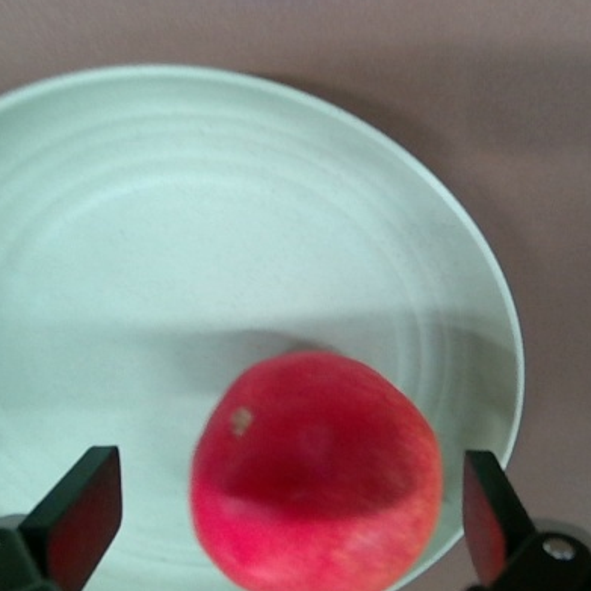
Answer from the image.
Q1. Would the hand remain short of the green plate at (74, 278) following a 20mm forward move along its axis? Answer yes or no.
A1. yes

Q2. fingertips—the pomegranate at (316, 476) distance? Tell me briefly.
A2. 15mm, roughly.

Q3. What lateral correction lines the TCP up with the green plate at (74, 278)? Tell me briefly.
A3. About 81mm to the left.

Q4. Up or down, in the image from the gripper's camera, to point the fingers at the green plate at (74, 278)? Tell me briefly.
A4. Needs to go up.

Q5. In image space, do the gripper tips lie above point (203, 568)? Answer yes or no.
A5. Yes.

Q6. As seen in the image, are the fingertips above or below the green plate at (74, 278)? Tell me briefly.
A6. In the image, the fingertips are below the green plate at (74, 278).

